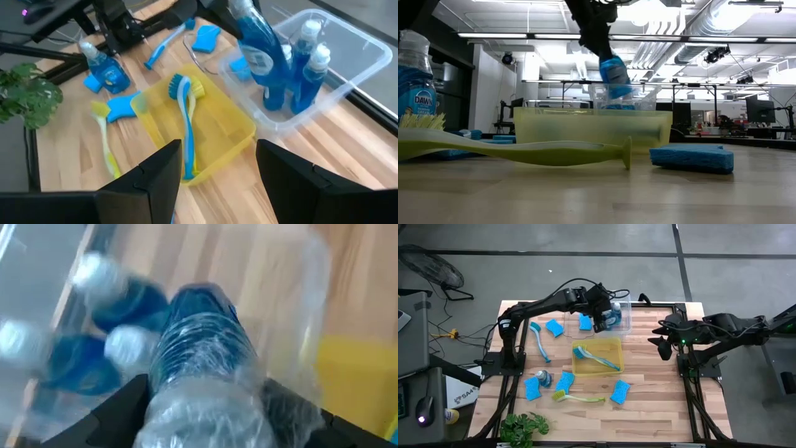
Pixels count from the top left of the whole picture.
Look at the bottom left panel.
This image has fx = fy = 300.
Roughly how far is the blue-liquid bottle at (201,357) from point (27,348) in the actual scene in cm? Roughly is fine. Digits only. Answer: 16
how far past the blue-liquid bottle at (201,357) is point (39,228), depth-wise
In cm, please. Roughly is fine. Digits only. Answer: 17
distance from camera to point (109,406) in cm? Roughly is fine. Digits only. Answer: 8
What's the depth to point (27,348) in cm? Roughly is fine. Digits only. Answer: 20
Work out how far point (136,413) is from the camera's viewpoint. In cm, please. Roughly is fine. Digits only. Answer: 8
